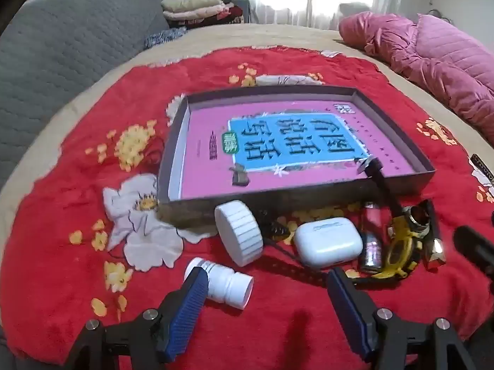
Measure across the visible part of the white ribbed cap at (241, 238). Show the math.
True size ~ 4.7 cm
Edge pixels: (226, 203), (252, 261)
Size in pixels = sqrt((252 - 226)**2 + (261 - 203)**2) = 64 px
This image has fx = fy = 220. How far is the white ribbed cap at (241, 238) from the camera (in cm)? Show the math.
Depth = focal length * true size / size in pixels = 220 * 4.7 / 64 = 16.2 cm
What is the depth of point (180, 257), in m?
0.17
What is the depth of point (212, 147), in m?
0.25
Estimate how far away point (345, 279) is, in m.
0.10
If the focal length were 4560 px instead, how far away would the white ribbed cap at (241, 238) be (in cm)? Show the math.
Depth = focal length * true size / size in pixels = 4560 * 4.7 / 64 = 334.9 cm
